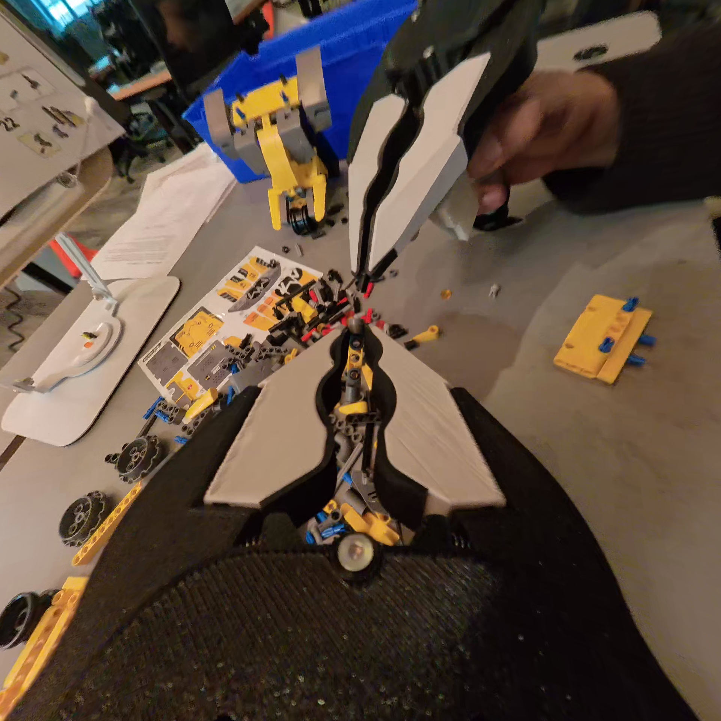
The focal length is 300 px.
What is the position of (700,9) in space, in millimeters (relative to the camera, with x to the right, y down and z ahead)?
(1591, -1643, 1415)

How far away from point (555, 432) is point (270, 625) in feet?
0.593

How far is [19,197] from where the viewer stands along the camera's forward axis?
0.766ft

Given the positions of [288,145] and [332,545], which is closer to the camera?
[332,545]

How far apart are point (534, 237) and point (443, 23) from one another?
0.158 m

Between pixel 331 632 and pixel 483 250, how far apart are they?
0.277m

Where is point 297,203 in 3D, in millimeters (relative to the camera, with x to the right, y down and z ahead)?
(-73, -180, 347)

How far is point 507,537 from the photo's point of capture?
0.190 feet

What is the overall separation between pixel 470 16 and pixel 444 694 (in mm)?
222

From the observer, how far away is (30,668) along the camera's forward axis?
185 millimetres

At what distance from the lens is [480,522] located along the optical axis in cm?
6.0

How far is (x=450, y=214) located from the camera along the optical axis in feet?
0.483

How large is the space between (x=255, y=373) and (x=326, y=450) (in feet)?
0.622

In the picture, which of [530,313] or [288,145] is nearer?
[530,313]

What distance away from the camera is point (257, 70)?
50.7 centimetres

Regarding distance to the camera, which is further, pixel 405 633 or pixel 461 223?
pixel 461 223

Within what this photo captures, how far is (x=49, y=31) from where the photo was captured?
3862mm

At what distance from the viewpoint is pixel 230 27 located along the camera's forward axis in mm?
1572

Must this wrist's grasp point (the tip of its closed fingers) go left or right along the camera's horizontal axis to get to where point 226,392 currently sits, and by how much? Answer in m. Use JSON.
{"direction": "left", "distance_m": 0.118}

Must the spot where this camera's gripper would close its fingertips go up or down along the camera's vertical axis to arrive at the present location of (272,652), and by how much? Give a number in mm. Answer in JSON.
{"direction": "down", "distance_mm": 54}

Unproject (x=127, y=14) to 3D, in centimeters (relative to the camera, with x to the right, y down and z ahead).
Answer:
(-125.5, -186.3, 162.7)

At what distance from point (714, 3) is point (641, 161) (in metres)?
2.644

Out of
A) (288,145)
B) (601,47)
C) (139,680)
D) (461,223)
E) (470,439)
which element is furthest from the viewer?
(601,47)

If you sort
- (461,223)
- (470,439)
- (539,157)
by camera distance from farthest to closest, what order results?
(539,157)
(461,223)
(470,439)

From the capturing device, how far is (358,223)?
14.3 centimetres

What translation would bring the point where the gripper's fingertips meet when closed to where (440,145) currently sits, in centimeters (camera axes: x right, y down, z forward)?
(3.3, -7.5, -2.7)

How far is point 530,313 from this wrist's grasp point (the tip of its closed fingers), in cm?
13.9
